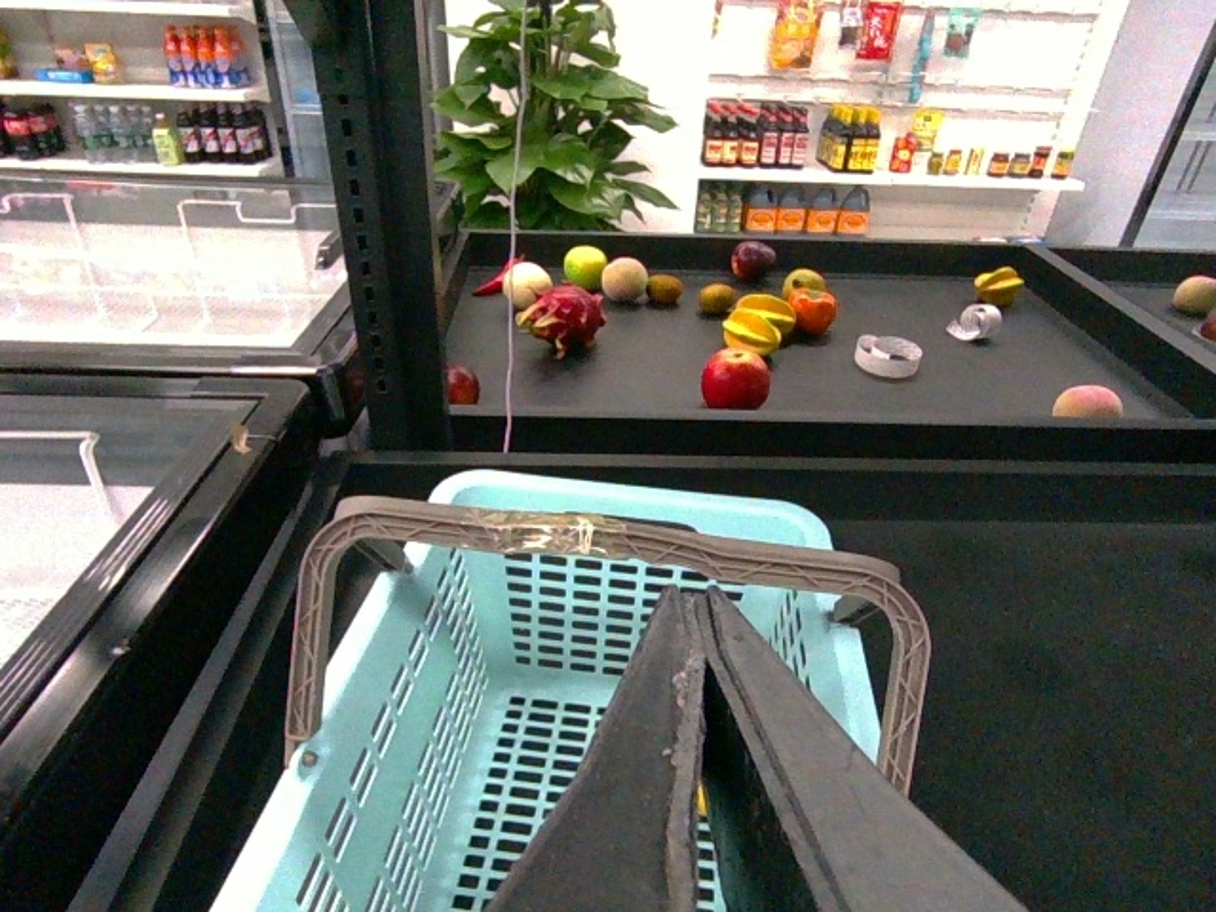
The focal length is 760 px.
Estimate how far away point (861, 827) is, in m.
0.061
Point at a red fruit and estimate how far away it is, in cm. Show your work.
Pixel: (736, 380)
Edges: (702, 378), (768, 378)
Span in the image = 768 - 702 = 66 px
Real span ≈ 9.2 cm
Depth = focal length · real span / span in the image = 760 · 9.2 / 66 = 105.9 cm
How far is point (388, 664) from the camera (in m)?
0.441
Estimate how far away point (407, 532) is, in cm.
34.6
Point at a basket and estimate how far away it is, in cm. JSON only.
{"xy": [475, 669], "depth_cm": 60.3}
